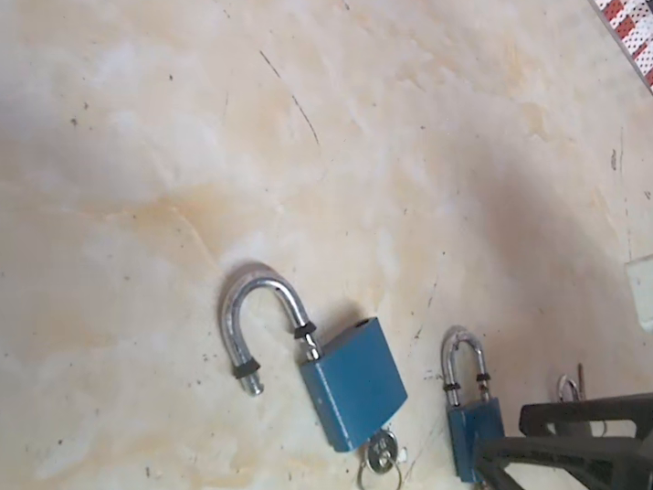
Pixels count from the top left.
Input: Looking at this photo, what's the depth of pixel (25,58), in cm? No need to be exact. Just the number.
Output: 21
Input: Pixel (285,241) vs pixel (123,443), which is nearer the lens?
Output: pixel (123,443)
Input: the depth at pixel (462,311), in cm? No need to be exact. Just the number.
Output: 35
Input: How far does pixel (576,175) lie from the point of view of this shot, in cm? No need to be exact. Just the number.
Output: 50
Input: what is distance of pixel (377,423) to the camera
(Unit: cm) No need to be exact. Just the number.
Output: 27
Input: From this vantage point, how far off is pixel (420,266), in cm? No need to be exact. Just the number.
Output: 33
